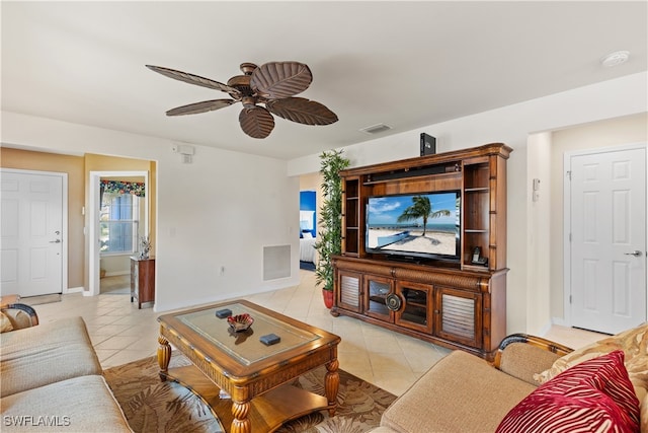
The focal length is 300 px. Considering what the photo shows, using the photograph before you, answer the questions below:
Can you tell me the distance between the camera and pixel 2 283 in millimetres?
4543

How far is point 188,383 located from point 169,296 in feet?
8.04

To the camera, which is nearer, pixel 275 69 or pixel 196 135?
pixel 275 69

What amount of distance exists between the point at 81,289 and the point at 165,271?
2117 mm

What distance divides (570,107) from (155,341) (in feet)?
15.0

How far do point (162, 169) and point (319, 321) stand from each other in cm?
306

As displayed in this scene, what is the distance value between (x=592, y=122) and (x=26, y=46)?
4.30 metres

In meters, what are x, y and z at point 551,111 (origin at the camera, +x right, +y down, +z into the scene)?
(2.08, -0.96, 2.72)

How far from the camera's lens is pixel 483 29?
1.79m

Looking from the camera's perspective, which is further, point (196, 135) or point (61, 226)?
point (61, 226)

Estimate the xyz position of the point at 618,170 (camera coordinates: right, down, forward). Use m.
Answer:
(3.25, -0.50, 3.29)

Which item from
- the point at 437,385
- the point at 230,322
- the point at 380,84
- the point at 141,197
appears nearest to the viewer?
the point at 437,385

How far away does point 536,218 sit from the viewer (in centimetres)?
318

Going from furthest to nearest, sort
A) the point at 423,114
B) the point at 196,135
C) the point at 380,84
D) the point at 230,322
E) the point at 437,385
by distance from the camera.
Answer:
the point at 196,135, the point at 423,114, the point at 380,84, the point at 230,322, the point at 437,385

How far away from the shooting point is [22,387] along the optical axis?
1452mm

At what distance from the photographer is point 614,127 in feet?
10.9

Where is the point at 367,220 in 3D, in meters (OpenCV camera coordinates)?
(0.57, 0.05, 3.95)

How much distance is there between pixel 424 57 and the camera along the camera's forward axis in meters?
2.10

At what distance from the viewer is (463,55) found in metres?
2.07

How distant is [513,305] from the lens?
296cm

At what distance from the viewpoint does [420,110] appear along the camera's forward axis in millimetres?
3086

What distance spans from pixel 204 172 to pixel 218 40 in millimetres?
3073

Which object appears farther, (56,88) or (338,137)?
(338,137)
